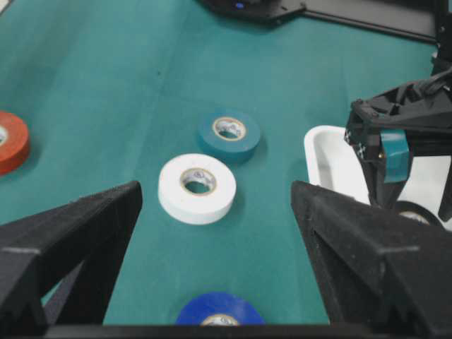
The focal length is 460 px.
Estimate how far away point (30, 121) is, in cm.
47.8
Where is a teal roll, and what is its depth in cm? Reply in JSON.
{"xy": [229, 133], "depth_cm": 50.8}
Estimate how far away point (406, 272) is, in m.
0.08
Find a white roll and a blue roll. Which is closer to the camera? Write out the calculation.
White roll: at (197, 188), depth ≈ 45.4 cm
Blue roll: at (219, 311), depth ≈ 36.2 cm
Depths: 36.2 < 45.4
Closer: blue roll
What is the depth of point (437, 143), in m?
0.35
